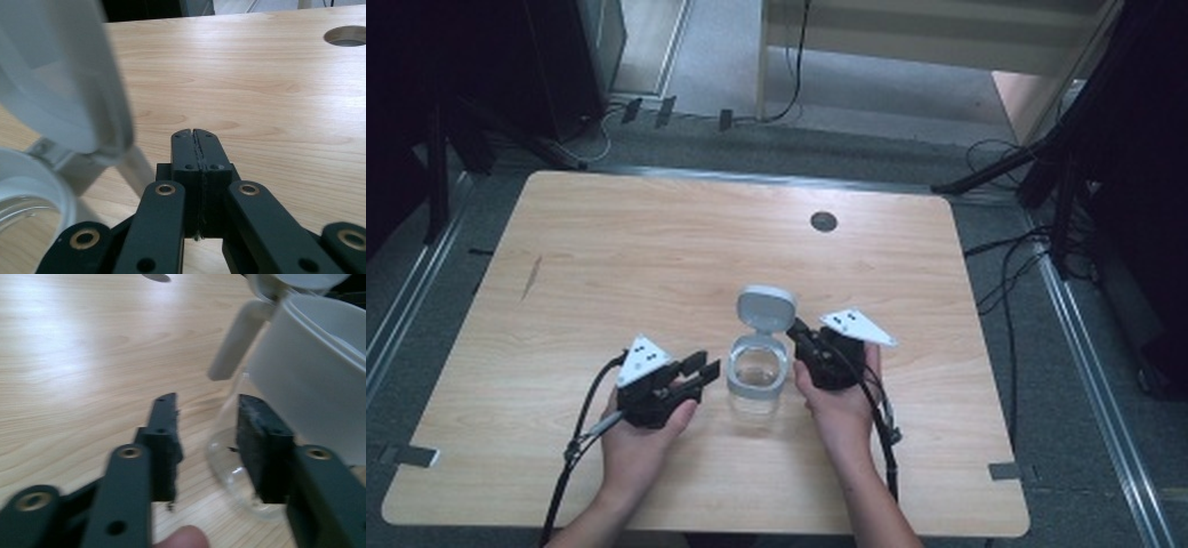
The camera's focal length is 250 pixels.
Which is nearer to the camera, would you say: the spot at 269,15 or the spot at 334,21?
the spot at 334,21

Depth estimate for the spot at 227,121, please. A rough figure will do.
22 cm

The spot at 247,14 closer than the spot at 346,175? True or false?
false

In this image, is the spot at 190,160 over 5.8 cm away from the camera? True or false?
true

